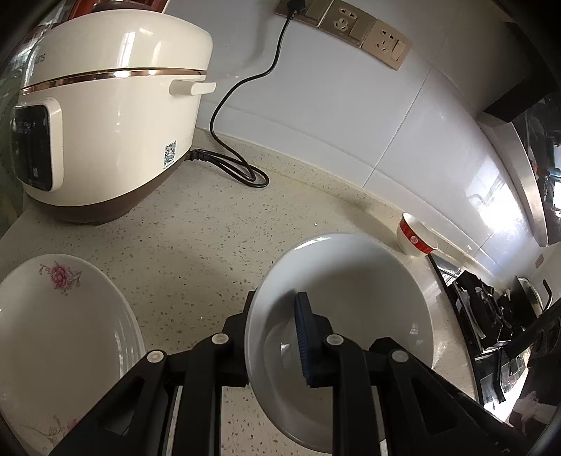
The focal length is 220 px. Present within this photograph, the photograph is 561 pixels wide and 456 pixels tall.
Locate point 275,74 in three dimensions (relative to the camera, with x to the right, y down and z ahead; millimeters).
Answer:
(-4, -292, 308)

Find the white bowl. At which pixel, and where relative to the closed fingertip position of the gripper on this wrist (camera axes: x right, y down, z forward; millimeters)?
(351,280), offset (49, -7, 7)

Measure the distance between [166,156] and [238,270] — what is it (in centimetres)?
15.2

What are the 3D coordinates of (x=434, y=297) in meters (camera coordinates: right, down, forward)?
(0.314, 0.117, 0.343)

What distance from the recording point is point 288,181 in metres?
0.415

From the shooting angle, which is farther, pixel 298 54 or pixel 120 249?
pixel 298 54

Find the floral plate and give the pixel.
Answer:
[60,315]

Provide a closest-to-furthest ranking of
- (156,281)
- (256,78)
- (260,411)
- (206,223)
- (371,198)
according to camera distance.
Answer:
(260,411)
(156,281)
(206,223)
(256,78)
(371,198)

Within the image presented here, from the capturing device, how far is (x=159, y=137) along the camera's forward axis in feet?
0.592

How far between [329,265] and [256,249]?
0.131m

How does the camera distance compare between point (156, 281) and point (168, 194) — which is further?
point (168, 194)

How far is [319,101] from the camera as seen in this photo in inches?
13.27

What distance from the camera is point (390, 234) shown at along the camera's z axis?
1.457 feet

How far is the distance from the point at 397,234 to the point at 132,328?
1.507 ft

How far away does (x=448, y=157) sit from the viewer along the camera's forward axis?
1.225 ft

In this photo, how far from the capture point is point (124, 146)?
14.4cm

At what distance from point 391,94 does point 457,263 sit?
0.583 meters

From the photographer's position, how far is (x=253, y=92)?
0.330 meters

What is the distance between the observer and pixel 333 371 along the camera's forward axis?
2.52 inches

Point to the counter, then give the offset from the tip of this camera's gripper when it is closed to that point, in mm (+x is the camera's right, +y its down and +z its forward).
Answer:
(209, 253), offset (-71, -19, 90)
